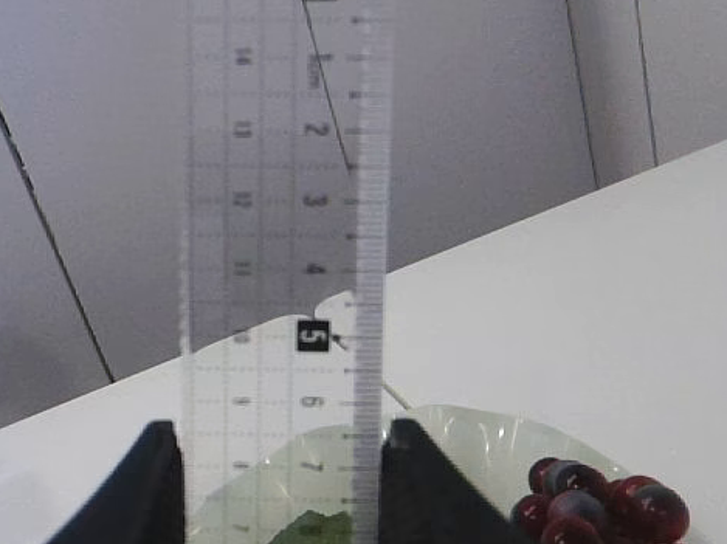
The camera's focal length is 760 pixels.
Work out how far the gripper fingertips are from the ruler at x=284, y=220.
1.4 inches.
